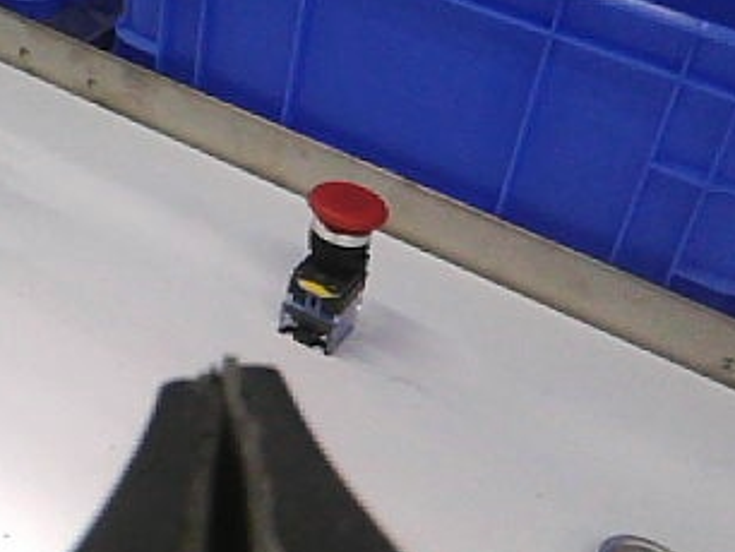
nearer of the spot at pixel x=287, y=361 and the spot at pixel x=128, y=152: spot at pixel x=287, y=361
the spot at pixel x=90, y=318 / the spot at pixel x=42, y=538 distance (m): 0.140
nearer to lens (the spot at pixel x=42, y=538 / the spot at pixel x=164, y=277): spot at pixel x=42, y=538
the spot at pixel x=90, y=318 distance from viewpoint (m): 0.565
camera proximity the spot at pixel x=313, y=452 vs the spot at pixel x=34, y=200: spot at pixel x=313, y=452
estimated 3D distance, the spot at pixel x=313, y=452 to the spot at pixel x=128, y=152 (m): 0.632
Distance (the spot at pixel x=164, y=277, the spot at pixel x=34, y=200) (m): 0.094
